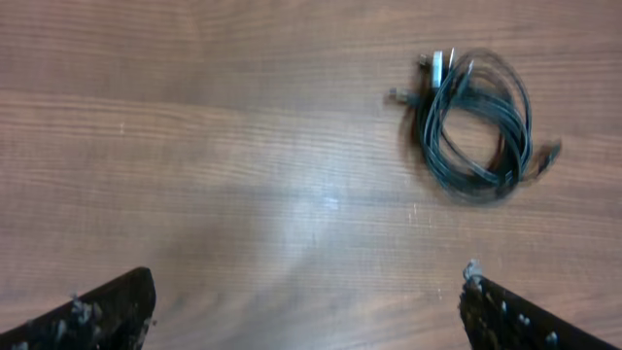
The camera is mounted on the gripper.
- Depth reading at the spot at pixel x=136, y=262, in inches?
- 10.3 in
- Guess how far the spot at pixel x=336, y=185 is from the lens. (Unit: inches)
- 11.5 in
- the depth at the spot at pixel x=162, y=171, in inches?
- 10.8 in
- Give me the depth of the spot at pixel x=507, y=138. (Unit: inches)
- 12.3 in
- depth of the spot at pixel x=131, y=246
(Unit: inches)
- 10.3 in
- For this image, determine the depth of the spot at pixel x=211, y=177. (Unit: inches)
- 11.0 in
